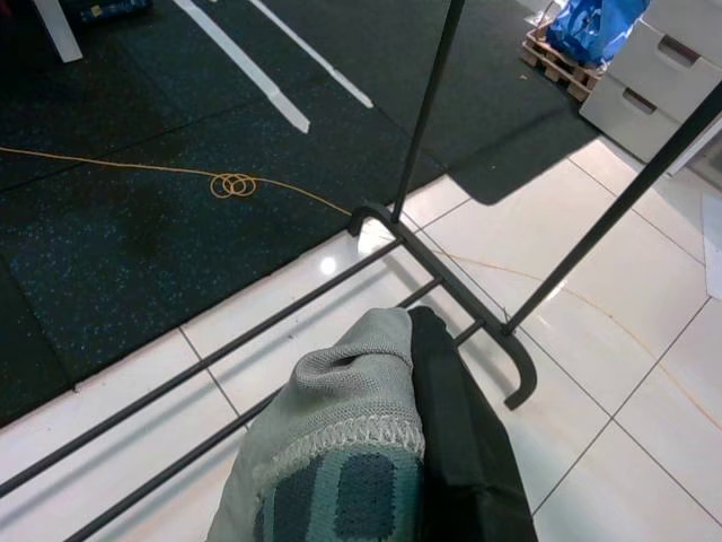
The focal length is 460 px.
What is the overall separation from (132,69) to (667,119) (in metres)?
1.393

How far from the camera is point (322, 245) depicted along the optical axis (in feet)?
3.130

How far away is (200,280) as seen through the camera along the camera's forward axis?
0.850 metres

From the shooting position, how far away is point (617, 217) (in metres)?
0.551

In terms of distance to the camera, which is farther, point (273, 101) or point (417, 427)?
point (273, 101)

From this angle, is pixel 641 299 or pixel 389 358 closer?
pixel 389 358

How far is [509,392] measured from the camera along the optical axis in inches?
33.76

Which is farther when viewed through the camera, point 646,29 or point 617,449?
point 646,29

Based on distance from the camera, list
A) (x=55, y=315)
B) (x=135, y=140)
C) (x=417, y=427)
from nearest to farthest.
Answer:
(x=417, y=427), (x=55, y=315), (x=135, y=140)

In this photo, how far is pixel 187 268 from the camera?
85.9cm

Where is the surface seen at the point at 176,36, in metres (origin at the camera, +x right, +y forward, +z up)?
(-0.513, 1.202, 0.614)

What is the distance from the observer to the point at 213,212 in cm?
93.5

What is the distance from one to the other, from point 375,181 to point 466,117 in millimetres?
383

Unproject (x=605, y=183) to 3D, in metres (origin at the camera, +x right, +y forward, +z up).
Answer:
(0.645, 1.238, 0.229)

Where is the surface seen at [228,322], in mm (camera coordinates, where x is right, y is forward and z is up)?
(-255, 825, -100)

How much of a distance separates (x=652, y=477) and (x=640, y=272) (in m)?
0.472

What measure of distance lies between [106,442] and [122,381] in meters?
0.095

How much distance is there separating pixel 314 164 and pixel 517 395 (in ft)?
2.154

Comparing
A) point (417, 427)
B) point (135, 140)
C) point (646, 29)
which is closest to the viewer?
point (417, 427)

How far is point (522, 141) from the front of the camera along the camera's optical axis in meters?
1.254

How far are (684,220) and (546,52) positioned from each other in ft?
2.120

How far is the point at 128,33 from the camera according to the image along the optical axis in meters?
1.176

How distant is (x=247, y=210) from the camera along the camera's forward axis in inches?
37.55
